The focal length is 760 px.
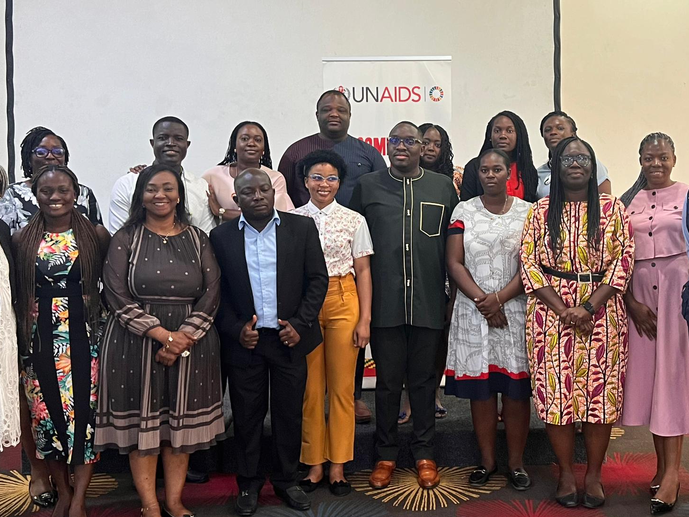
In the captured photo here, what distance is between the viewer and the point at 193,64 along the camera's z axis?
5804 millimetres

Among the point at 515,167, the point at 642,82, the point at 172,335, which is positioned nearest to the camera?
the point at 172,335

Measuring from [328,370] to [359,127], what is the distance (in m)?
2.50

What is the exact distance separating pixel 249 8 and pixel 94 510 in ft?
12.0

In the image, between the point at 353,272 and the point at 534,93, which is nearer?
the point at 353,272

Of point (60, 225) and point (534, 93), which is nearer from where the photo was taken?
point (60, 225)

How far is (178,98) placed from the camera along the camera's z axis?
19.1ft

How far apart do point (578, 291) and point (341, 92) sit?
5.95 ft

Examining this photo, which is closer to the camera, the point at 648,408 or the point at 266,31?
the point at 648,408

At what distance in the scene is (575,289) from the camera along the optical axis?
10.6 feet

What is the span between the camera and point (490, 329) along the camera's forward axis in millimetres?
3548

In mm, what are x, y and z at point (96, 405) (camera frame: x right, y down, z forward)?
(-1017, 606, 3360)

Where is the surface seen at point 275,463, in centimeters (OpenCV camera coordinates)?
(-31, 95, 367)

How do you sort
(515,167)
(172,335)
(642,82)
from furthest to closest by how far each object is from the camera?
1. (642,82)
2. (515,167)
3. (172,335)

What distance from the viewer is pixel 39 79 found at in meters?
5.89

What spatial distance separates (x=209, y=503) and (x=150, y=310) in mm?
1030

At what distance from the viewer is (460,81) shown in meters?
5.61

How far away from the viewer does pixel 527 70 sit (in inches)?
219

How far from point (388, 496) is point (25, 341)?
68.3 inches

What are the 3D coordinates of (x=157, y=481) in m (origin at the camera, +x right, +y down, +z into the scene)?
(-0.91, 1.10, 3.99)

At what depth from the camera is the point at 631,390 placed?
3379 millimetres

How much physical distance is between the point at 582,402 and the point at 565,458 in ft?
1.18

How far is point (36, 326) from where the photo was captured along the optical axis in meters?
3.31
